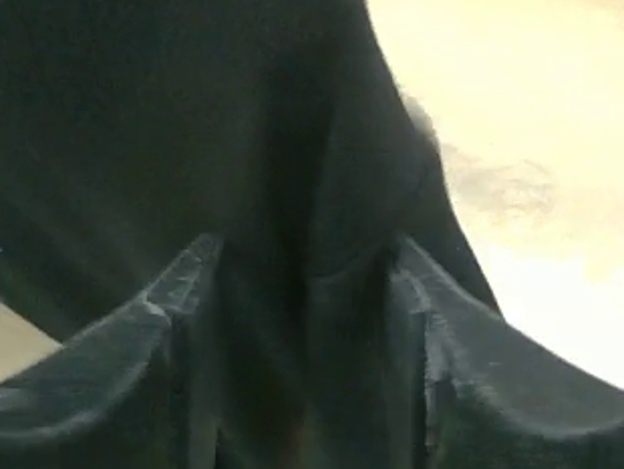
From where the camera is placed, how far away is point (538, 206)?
57.6cm

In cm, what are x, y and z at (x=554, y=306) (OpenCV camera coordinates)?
(16.5, 4.8, 54.4)

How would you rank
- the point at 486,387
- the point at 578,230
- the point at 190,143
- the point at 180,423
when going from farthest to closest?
the point at 578,230, the point at 190,143, the point at 180,423, the point at 486,387

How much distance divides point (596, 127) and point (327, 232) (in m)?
0.52

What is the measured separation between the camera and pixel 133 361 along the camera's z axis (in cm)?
8.7

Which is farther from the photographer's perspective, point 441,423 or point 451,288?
point 451,288

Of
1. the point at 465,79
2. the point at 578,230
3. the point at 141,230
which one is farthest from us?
the point at 465,79

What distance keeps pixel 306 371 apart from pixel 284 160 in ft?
0.15

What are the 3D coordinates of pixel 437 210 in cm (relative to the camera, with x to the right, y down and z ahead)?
(2.3, -0.5, 14.4)

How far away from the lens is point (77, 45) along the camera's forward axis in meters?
0.14

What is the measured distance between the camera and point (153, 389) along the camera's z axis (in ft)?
0.28

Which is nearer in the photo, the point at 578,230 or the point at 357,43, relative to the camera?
the point at 357,43

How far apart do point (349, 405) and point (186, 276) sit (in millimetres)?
54

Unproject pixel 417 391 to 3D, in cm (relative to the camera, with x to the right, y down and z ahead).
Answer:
(1.4, 2.1, 10.8)

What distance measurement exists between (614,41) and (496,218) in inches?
7.53

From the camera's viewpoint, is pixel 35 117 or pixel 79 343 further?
pixel 35 117

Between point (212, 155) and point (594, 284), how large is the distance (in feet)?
1.51

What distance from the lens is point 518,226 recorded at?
571mm

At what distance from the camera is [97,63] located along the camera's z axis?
13.7 centimetres

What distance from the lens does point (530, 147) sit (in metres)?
0.60

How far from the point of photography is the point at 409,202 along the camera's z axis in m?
0.14

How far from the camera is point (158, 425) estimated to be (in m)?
0.09

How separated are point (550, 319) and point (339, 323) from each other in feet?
1.40
